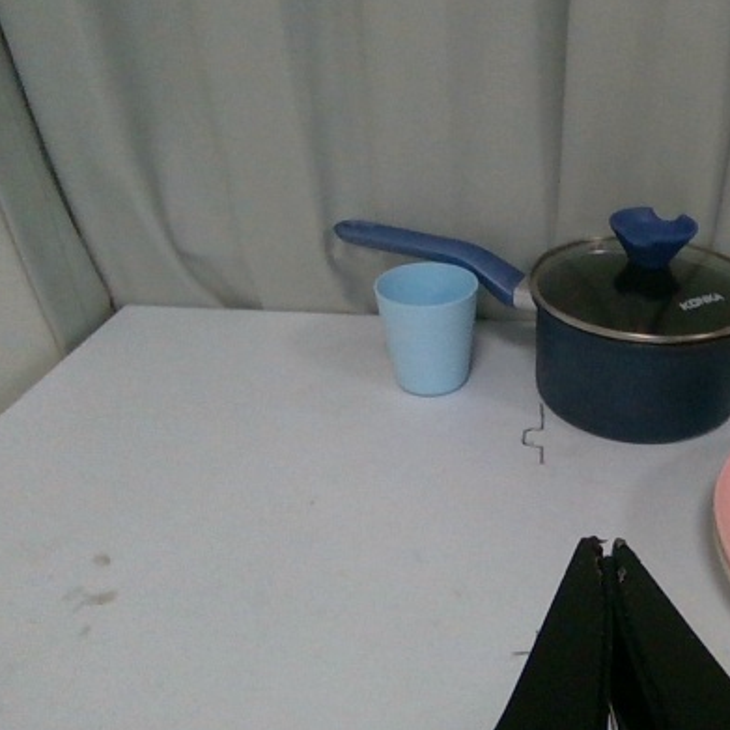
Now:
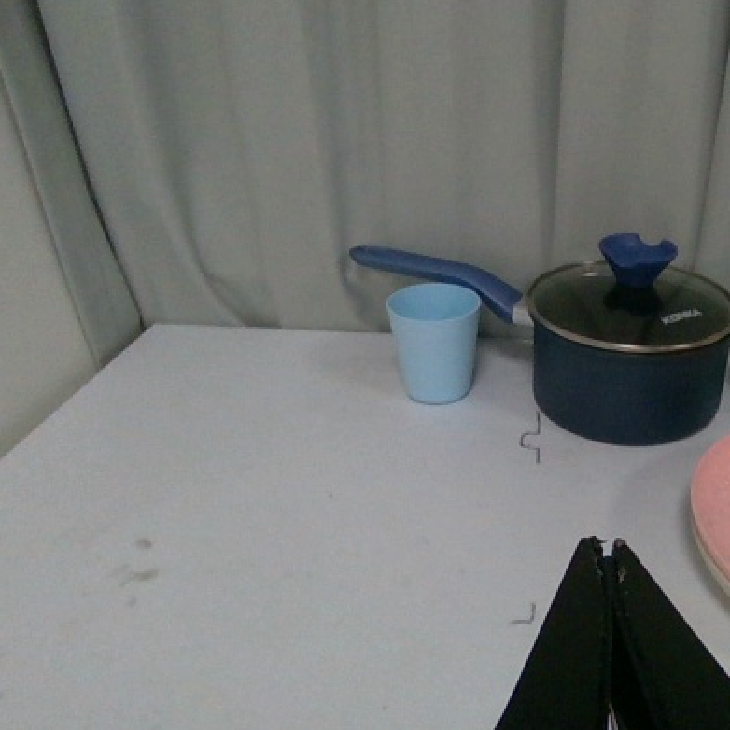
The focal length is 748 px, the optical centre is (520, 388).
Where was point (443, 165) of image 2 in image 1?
[436, 131]
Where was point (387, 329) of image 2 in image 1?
[376, 313]
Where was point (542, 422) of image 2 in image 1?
[546, 417]
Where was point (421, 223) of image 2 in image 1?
[412, 196]
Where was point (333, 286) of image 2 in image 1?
[317, 265]
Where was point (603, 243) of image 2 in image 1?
[614, 218]
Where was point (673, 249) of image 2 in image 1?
[691, 225]
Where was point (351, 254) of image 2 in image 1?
[336, 231]
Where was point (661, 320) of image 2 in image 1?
[679, 305]
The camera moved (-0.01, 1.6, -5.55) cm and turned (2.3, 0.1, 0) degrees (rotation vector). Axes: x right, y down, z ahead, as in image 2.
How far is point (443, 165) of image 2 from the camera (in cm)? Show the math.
Match in image 1: (436, 131)
Lens distortion: small
With the camera's turn undone = (436, 131) rotated by (-2.3, -0.1, 0) degrees = (436, 164)
Shift in x = 436 - 443 = -7 px, too small to triangulate
Depth ≈ 61.8 cm
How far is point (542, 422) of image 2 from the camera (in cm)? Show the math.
Match in image 1: (546, 417)
Lens distortion: small
With the camera's turn undone = (546, 417) rotated by (-2.3, -0.1, 0) degrees = (545, 447)
Shift in y = 447 - 422 = 25 px
Pixels from centre = 447 - 388 = 59 px
Depth = (focal length · move down - pixels from centre · move ahead) / shift = (748 · 1.6 - 59 · (-5.55)) / 25 = (1196.8 - (-327.45)) / 25 = 1524.25 / 25 = 61.0 cm
